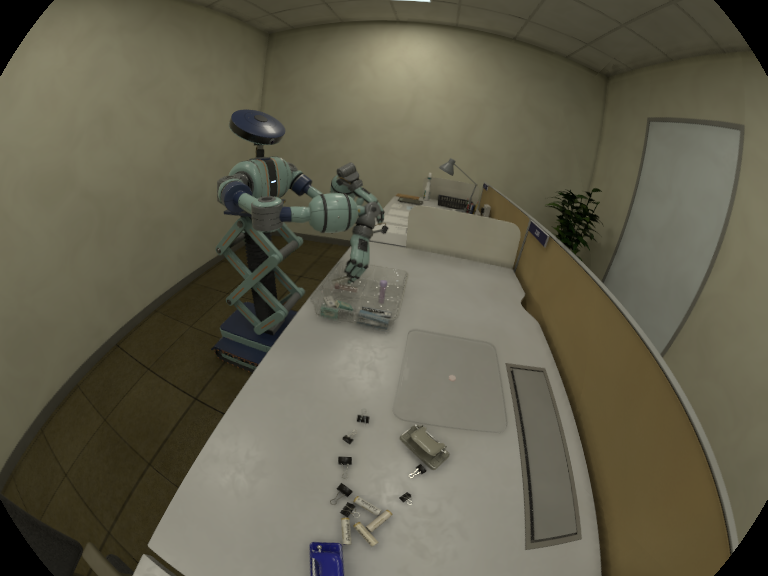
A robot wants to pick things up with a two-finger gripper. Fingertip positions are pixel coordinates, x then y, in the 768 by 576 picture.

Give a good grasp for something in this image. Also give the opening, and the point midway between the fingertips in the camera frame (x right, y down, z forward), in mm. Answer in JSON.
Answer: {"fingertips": [[408, 455], [436, 438]], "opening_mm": 69, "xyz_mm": [75, 306, 441]}

